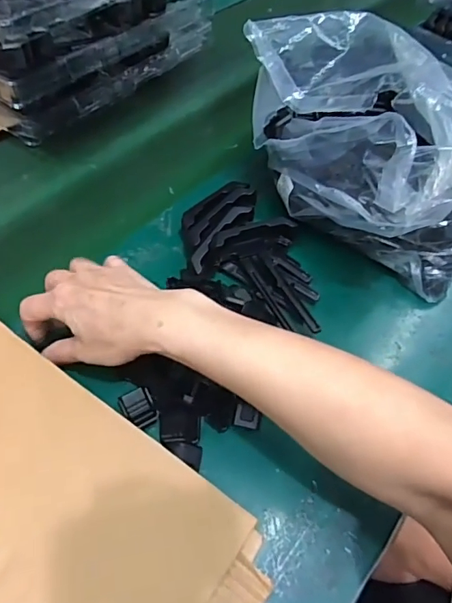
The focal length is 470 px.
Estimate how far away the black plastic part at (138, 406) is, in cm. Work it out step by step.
Edges: (130, 391), (148, 427)
Real size ≈ 3.2 cm
Size in the image = √((148 − 130)² + (427 − 391)²) = 40 px
Depth = focal length × real size / size in the image = 470 × 3.2 / 40 = 37.6 cm
